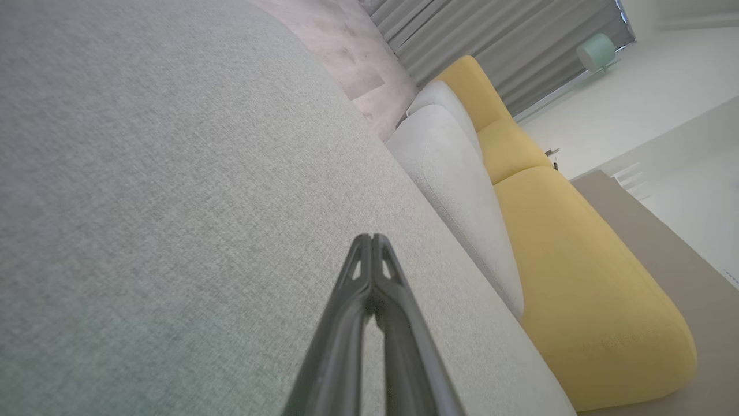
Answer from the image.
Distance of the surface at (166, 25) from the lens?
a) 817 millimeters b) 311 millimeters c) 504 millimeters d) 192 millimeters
d) 192 millimeters
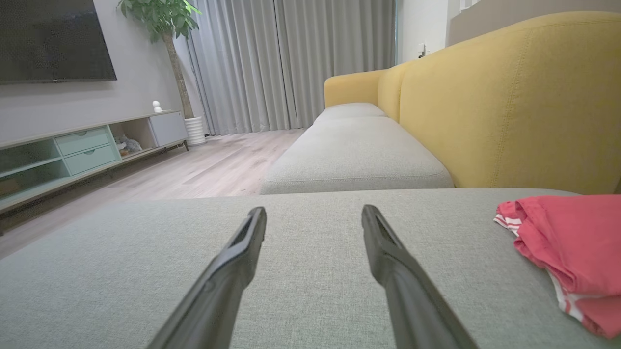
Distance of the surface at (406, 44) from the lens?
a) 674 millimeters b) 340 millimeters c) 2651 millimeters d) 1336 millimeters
c) 2651 millimeters
